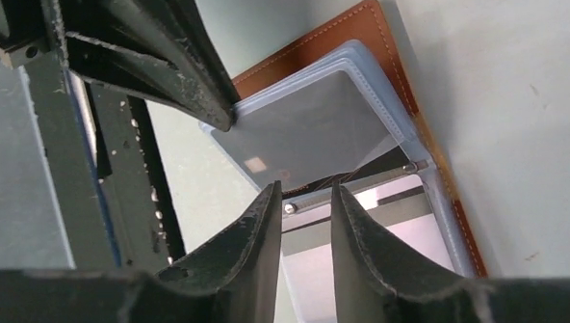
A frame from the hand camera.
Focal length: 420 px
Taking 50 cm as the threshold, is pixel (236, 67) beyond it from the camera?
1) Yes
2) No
2)
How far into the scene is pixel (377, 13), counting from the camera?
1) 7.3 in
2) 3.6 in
1)
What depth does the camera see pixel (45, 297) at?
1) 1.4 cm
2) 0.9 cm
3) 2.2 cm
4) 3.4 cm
4)
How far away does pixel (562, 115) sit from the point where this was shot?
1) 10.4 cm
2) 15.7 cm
2)
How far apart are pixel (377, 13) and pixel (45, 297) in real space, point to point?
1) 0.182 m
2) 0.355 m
1)
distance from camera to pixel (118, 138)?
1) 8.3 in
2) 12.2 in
2)
